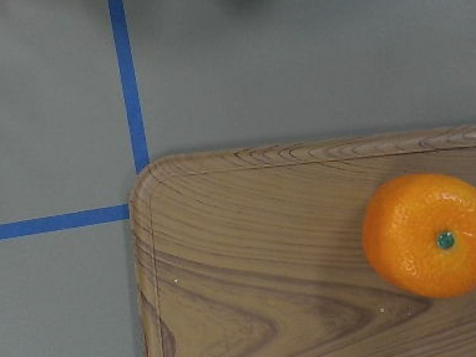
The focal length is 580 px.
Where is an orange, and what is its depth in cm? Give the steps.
Location: (430, 225)
Opposite edges: (431, 174), (431, 296)
Apparent size = 296 - 174 = 122 px
Actual size ≈ 6.8 cm
Distance from the camera = focal length * actual size / apparent size = 580 * 6.8 / 122 = 32.3 cm
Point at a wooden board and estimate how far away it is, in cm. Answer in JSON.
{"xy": [289, 356], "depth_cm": 35.9}
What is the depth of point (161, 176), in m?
0.372
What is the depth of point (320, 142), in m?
0.371
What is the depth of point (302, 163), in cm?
36.6
